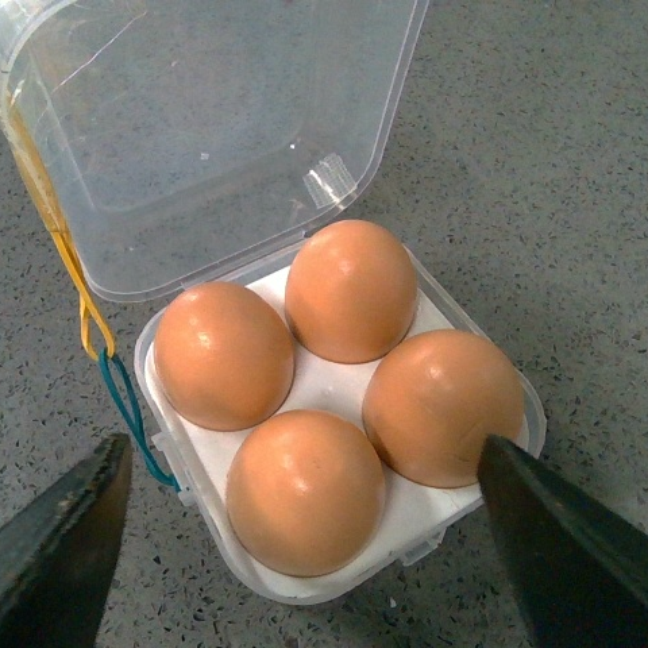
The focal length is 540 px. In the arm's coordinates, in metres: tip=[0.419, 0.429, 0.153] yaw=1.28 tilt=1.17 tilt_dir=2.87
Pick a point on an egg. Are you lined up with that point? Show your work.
Egg: pixel (305, 493)
Spot straight below the gripper: (292, 509)
Offset right in the image ≈ 0.003 m
Offset up in the image ≈ 0.003 m
Image right, in the arm's axes = (cos(yaw), sin(yaw)) = (cos(1.28), sin(1.28)) = (0.287, 0.958)
Image up, in the arm's axes = (-sin(yaw), cos(yaw)) = (-0.958, 0.287)
Move = offset right × image right + offset up × image up = 0.003 × (0.287, 0.958) + 0.003 × (-0.958, 0.287) = (-0.002, 0.004) m
New position = tip + move = (0.419, 0.429) + (-0.002, 0.004) = (0.417, 0.433) m
Length of the move = √((-0.002)² + 0.004²) = 0.004 m
Lined up (within 0.02 m)? 0.004 < 0.02, so yes
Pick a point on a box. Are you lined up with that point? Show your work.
Box: pixel (415, 533)
Spot straight below the gripper: (292, 509)
Offset right in the image ≈ 0.033 m
Offset up in the image ≈ -0.001 m
Image right, in the arm's axes = (cos(yaw), sin(yaw)) = (cos(1.28), sin(1.28)) = (0.287, 0.958)
Image up, in the arm's axes = (-sin(yaw), cos(yaw)) = (-0.958, 0.287)
Move = offset right × image right + offset up × image up = 0.033 × (0.287, 0.958) + (-0.001) × (-0.958, 0.287) = (0.010, 0.031) m
New position = tip + move = (0.419, 0.429) + (0.010, 0.031) = (0.429, 0.460) m
Length of the move = √(0.010² + 0.031²) = 0.033 m
Lined up (within 0.02 m)? 0.033 ≥ 0.02, so no
